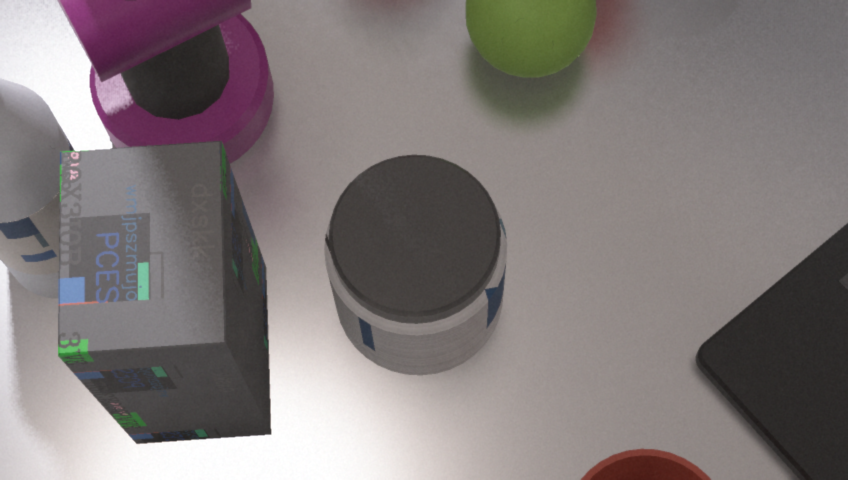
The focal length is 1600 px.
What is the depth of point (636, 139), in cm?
85.7
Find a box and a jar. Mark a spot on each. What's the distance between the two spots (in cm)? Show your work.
Box: pixel (163, 292), depth ~ 65.4 cm
Jar: pixel (416, 264), depth ~ 73.1 cm
Offset across the image ~ 10.3 cm
Depth offset = 73.1 - 65.4 = 7.7 cm
Total distance = sqrt(offset across the image**2 + depth offset**2) = sqrt(10.3**2 + 7.7**2) = 12.9 cm
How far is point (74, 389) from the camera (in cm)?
81.7
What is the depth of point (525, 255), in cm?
83.6
